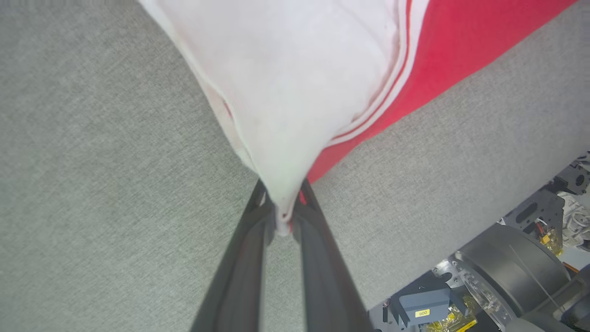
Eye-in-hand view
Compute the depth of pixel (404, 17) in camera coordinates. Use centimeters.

11.8 cm

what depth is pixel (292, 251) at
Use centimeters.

15.9 cm

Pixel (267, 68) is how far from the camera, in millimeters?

116 mm

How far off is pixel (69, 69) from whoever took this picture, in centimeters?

11.6 cm

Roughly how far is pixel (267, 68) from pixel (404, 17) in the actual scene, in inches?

3.1 in

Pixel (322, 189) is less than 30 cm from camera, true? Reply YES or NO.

YES

